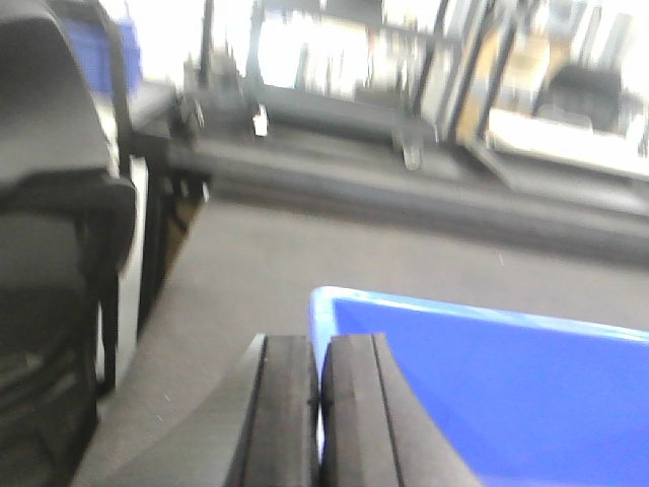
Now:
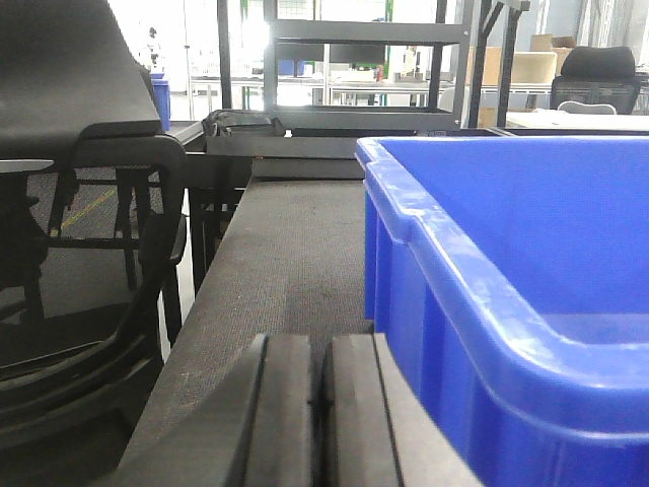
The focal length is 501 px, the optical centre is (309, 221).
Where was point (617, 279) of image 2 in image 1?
[547, 449]
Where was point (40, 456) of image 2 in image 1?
out of view
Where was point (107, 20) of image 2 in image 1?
[63, 54]
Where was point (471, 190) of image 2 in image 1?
[422, 355]
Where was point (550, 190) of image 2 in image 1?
[501, 366]
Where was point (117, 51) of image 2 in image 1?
[70, 88]
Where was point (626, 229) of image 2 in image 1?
[566, 410]
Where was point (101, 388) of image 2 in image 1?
[22, 409]
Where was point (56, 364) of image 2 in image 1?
out of view
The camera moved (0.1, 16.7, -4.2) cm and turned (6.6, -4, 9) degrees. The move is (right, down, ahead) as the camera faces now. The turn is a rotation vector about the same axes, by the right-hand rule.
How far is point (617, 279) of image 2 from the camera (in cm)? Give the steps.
Match in image 1: (547, 449)
Lens distortion: small
Without the rotation = (547, 449) rotated by (-6.6, 4, -9) degrees = (649, 486)
Parallax in y = 486 - 279 = 207 px
Pixels from centre = 486 - 221 = 265 px
Depth = (focal length * move down - pixels from centre * move ahead) / parallax = (501 * 16.7 - 265 * (-4.2)) / 207 = (8366.7 - (-1113)) / 207 = 9479.7 / 207 = 45.8 cm
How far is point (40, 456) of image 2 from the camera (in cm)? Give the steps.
Match in image 1: out of view, so can't triangulate
Depth by eye ~ 74.1 cm
